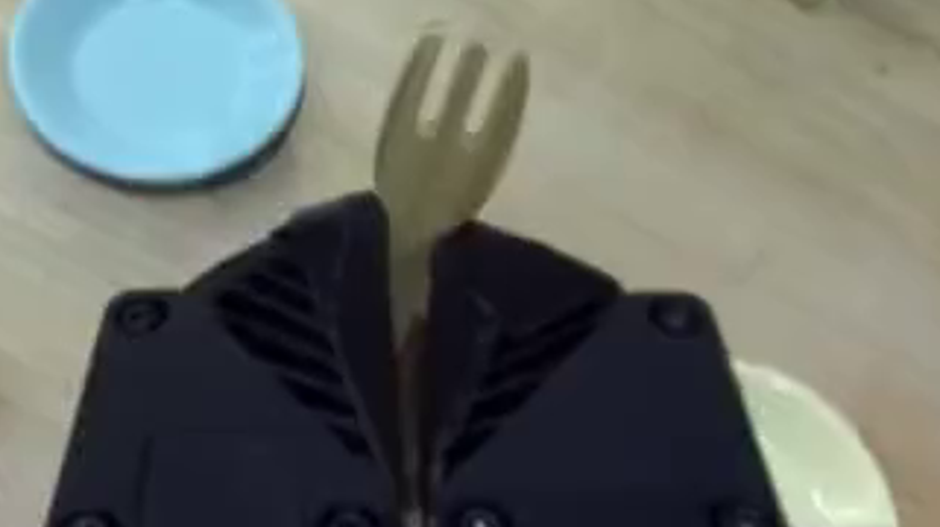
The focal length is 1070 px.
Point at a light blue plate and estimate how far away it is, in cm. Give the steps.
Position in the image: (159, 51)
Edges: (10, 62), (303, 62)
Apparent size = 303 − 10 = 293 px
Actual size ≈ 7.8 cm
Distance = focal length × actual size ÷ apparent size = 1070 × 7.8 ÷ 293 = 28.5 cm
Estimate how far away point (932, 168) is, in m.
0.344
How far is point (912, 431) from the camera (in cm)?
29.7
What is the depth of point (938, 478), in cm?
29.2
